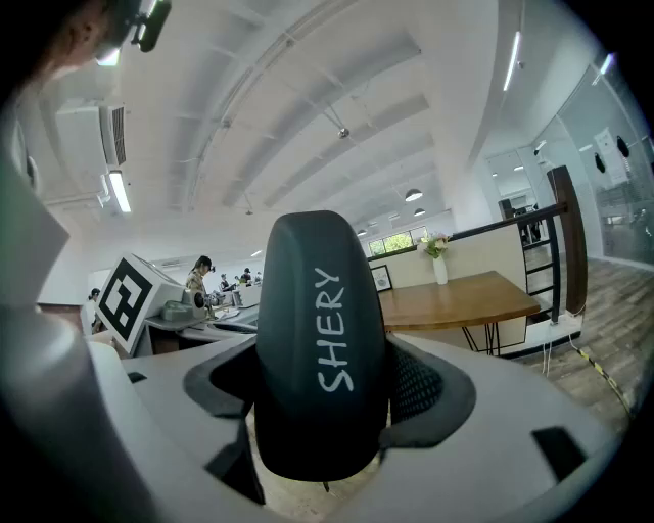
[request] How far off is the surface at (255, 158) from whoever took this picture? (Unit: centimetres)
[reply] 279.5 centimetres
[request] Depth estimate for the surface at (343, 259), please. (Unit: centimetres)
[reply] 8.9 centimetres
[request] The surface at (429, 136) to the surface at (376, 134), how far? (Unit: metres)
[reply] 1.538 metres
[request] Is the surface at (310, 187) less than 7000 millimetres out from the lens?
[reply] Yes
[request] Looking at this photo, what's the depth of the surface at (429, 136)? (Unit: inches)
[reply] 114.6 inches
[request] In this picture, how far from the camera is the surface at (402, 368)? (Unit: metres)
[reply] 0.070 metres
